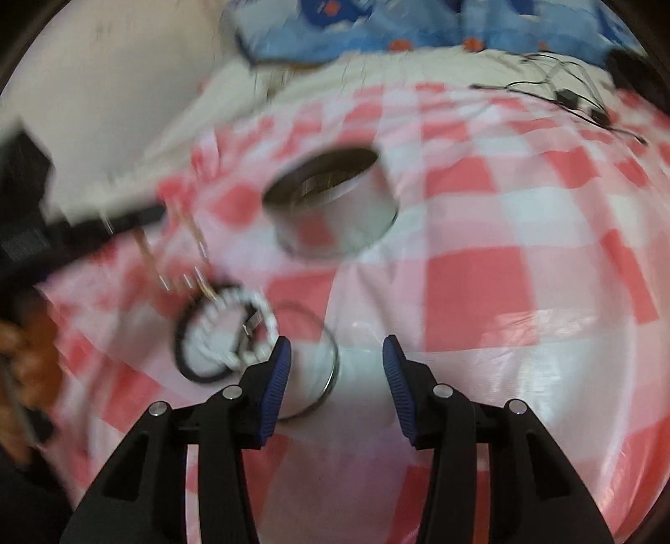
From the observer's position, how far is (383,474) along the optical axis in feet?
0.28

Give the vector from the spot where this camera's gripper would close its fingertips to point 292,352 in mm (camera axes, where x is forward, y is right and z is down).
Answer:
(8, -26, 3)

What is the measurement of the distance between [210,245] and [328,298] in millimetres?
146

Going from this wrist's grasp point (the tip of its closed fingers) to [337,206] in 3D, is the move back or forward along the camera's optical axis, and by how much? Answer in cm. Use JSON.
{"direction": "forward", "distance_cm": 2.3}

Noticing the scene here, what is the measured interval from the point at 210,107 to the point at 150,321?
659 mm

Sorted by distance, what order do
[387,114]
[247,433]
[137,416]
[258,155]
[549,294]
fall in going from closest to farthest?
[247,433], [549,294], [137,416], [387,114], [258,155]

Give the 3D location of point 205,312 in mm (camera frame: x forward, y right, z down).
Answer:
(179, -101, 24)

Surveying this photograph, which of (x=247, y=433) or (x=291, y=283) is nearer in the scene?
(x=247, y=433)

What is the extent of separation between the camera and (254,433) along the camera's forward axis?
61 millimetres

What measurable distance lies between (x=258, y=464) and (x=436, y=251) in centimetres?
15.1

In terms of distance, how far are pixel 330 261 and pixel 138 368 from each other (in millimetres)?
180

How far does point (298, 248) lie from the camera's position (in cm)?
18.7

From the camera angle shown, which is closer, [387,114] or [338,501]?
[338,501]

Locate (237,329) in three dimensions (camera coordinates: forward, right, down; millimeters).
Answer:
(161, -66, 33)

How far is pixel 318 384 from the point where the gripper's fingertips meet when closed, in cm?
2.0

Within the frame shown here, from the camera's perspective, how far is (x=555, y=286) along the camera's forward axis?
0.314 feet

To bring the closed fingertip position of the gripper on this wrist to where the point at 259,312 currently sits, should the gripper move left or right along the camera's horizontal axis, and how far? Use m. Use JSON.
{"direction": "left", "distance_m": 0.052}

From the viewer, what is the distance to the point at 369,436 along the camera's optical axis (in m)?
0.10

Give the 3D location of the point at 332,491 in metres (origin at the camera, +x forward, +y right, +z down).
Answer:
(0.083, -0.002, 0.091)

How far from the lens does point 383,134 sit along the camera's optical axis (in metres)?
0.27

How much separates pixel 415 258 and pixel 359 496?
0.13m

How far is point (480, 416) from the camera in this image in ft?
0.21

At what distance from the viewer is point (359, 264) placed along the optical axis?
0.16 m

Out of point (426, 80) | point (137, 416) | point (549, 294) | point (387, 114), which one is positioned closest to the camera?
point (549, 294)

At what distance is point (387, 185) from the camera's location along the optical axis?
0.17m

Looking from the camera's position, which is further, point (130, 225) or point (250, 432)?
point (130, 225)

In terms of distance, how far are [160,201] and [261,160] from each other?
24.7 centimetres
